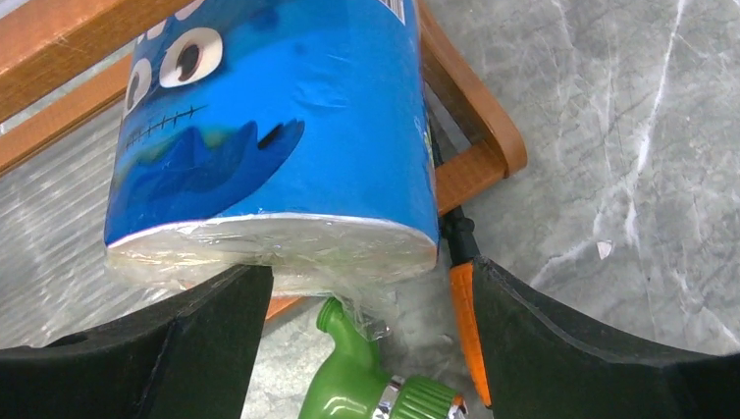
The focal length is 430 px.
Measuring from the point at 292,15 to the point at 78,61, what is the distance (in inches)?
2.21

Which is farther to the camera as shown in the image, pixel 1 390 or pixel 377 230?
pixel 377 230

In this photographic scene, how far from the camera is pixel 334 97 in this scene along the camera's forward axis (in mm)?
120

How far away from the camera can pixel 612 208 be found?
20.9cm

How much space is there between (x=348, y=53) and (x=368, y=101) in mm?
16

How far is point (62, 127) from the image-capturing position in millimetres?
273

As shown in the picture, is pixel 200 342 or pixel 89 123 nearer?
pixel 200 342

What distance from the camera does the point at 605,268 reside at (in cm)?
20.3

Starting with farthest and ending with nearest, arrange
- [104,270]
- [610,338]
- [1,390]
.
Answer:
[104,270]
[610,338]
[1,390]

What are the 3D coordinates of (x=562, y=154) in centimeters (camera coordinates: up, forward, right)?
(2.9, 22.0, 10.2)

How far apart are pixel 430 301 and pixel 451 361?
0.031 m

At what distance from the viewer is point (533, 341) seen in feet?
0.276

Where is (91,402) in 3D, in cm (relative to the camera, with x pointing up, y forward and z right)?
(-2.8, 6.2, -4.0)

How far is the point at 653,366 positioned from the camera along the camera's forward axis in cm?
4.6

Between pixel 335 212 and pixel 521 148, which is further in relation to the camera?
pixel 521 148

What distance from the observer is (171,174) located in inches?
4.48

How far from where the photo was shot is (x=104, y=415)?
6.5 centimetres

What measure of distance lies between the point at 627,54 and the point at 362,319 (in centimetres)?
20.1

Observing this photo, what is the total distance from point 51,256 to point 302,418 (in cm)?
19.3

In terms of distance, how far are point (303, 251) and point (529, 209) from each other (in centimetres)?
13.6

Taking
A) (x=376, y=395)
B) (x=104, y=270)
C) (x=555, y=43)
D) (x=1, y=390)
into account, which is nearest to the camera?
(x=1, y=390)

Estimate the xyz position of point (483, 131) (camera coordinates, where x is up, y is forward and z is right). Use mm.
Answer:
(37, 200, 54)

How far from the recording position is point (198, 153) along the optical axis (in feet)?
0.373
